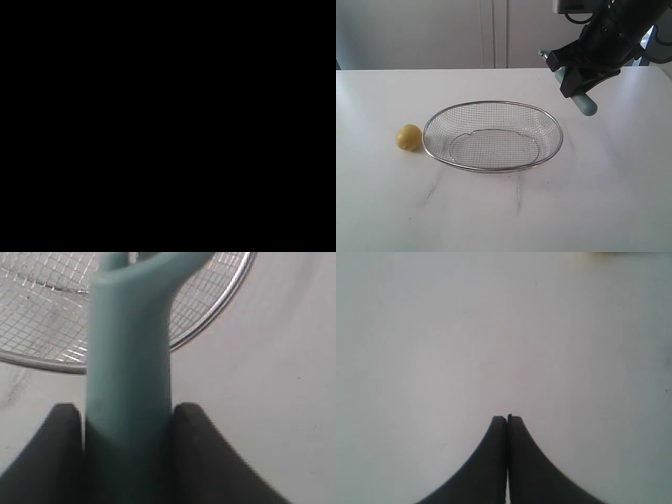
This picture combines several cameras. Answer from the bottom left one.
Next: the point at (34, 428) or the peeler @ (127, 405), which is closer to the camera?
The peeler @ (127, 405)

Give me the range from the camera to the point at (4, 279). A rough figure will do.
Approximately 329mm

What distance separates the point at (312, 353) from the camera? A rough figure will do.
Approximately 327mm

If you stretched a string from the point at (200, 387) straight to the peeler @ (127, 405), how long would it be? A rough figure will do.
Approximately 229mm

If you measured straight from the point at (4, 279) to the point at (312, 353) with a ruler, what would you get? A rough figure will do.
Approximately 201mm

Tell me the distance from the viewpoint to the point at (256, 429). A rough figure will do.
Approximately 335mm

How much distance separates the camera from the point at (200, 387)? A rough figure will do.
Approximately 334mm

